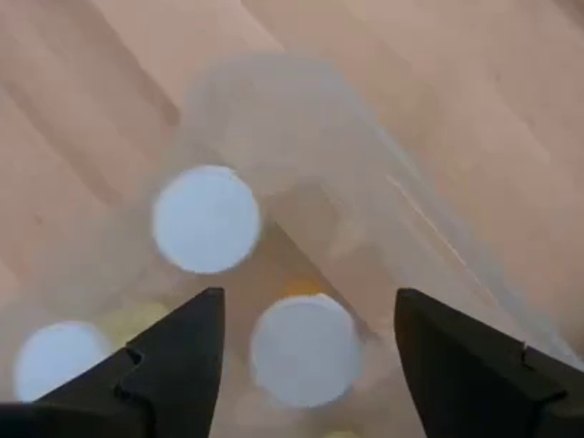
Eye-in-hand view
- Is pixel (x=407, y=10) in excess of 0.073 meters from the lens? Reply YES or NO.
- YES
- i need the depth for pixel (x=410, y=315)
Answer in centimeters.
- 9.7 centimeters
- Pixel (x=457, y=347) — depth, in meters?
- 0.079 meters
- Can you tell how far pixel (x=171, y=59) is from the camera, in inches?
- 7.0 inches
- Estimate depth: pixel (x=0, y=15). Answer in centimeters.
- 18.1 centimeters
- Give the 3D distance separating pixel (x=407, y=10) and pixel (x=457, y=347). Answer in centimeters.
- 14.1 centimeters
